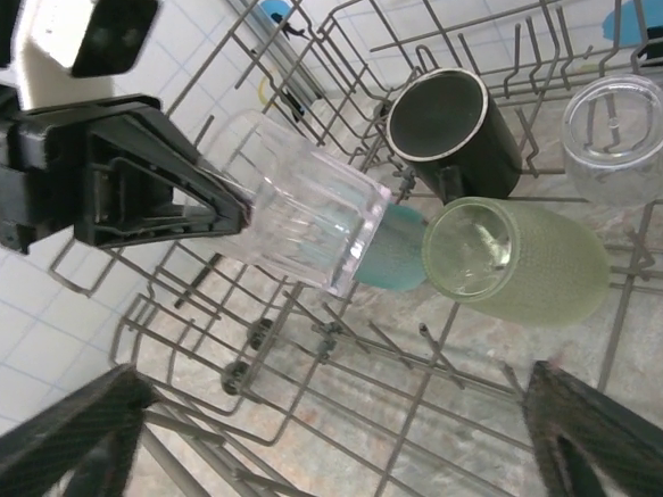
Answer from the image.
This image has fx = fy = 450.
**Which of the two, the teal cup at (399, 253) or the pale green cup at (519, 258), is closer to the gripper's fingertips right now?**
the pale green cup

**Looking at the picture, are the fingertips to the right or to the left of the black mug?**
left

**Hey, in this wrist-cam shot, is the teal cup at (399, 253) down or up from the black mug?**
down

